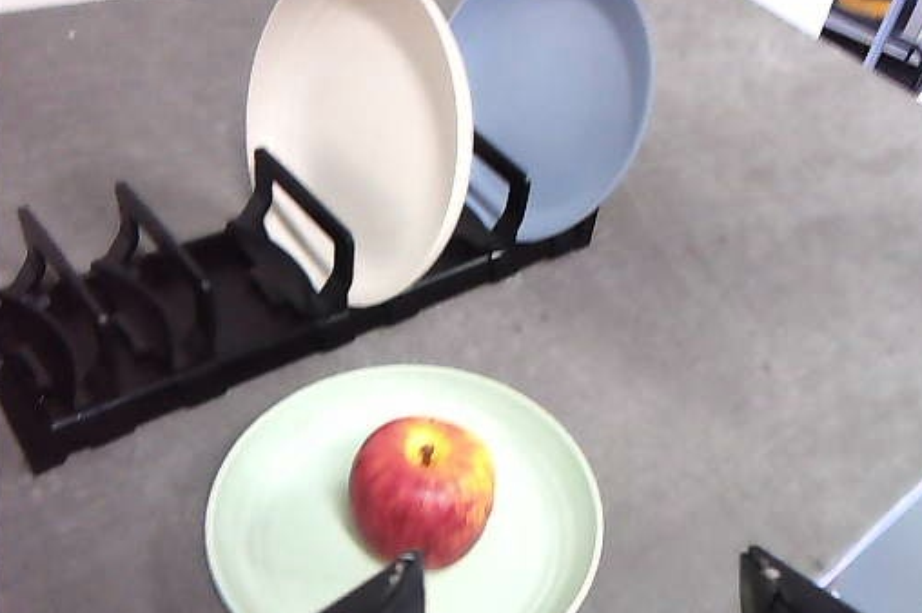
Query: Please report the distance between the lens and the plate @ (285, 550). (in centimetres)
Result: 42.3
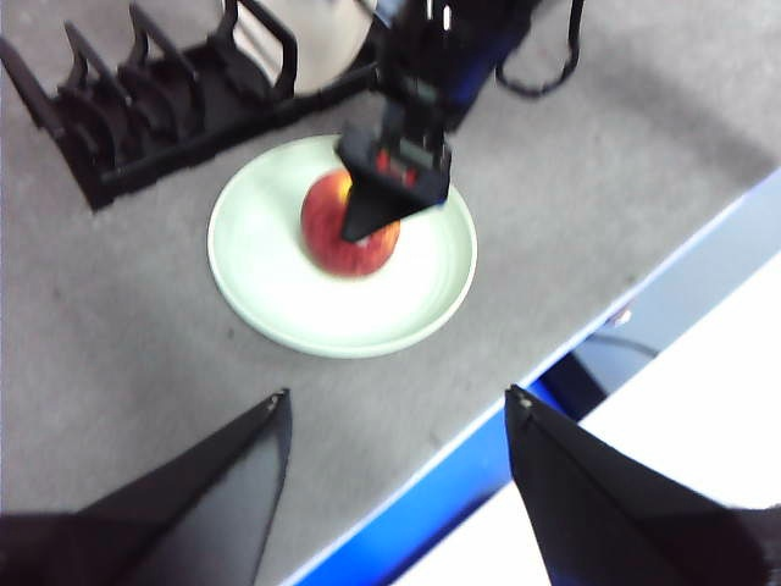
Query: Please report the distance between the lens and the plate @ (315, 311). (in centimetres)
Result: 40.2
